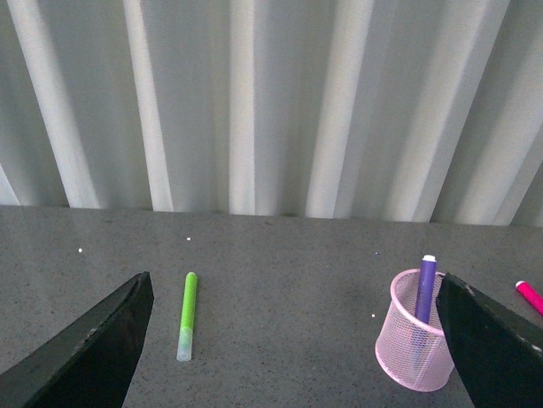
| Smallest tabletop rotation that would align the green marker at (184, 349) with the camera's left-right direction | 84 degrees |
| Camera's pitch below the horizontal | 29 degrees |
